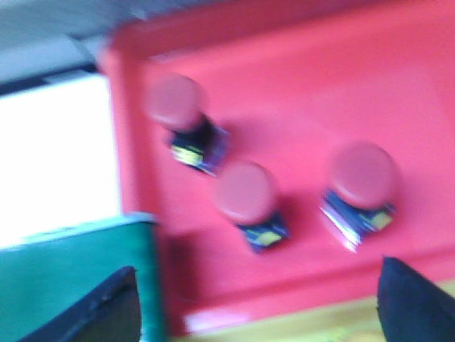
**Question:** From fingertips to the red tray seen at [307, 77], what's the distance? Use millimetres.
**Answer:** 255 mm.

